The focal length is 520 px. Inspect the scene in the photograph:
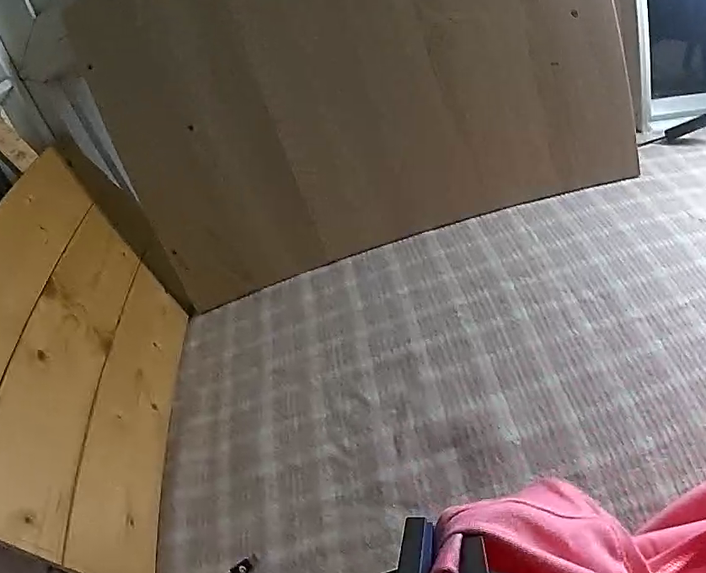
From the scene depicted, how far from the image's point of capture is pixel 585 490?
0.294 metres

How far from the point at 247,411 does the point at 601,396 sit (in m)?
0.297

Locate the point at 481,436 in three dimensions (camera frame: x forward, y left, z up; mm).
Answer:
(352, -91, -106)

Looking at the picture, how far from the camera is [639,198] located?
48.6 centimetres

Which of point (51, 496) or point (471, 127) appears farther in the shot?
point (471, 127)

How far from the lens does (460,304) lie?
0.453 meters

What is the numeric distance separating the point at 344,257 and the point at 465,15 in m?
0.274

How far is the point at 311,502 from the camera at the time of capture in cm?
36.1

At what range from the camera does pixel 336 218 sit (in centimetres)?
52.1

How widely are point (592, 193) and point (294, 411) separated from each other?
0.375m

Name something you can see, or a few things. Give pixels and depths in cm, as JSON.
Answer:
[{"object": "large board", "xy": [350, 55], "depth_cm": 42.4}, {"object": "checked carpet", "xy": [537, 348], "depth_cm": 39.1}]

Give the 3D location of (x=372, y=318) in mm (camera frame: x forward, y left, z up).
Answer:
(475, -18, -29)

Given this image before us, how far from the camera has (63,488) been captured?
1.084 ft

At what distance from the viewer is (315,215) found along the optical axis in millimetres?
517

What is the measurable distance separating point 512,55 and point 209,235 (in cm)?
33.3

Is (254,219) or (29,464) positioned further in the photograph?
(254,219)

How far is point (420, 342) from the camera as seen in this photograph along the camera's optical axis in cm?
43.6
